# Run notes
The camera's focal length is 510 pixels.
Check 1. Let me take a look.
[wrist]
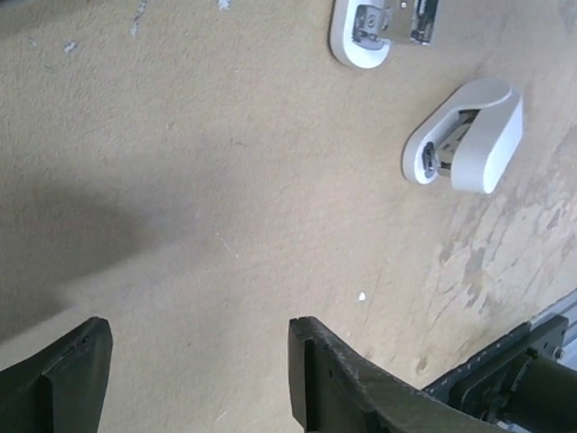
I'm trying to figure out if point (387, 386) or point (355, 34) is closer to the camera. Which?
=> point (387, 386)
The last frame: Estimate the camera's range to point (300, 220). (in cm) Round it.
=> 22 cm
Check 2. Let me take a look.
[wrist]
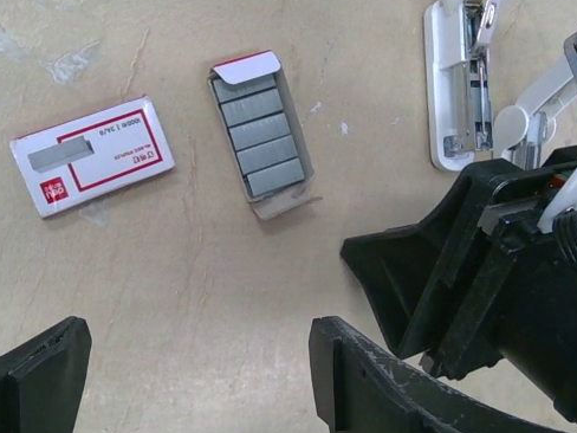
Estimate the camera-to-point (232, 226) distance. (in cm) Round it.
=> 28 cm
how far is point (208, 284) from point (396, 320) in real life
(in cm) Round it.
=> 10 cm
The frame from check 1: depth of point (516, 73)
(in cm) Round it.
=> 32 cm
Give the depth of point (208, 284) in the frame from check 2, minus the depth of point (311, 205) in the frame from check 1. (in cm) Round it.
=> 5 cm
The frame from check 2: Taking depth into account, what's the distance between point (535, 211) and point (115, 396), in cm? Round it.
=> 21 cm
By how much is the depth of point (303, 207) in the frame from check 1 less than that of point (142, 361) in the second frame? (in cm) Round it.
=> 4 cm
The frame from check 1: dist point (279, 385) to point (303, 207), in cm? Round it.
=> 9 cm
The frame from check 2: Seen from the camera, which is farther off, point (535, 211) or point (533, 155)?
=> point (533, 155)
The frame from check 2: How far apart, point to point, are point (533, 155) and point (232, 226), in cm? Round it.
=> 21 cm
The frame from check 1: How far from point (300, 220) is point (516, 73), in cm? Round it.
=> 18 cm
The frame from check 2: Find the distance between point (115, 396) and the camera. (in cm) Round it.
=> 25 cm
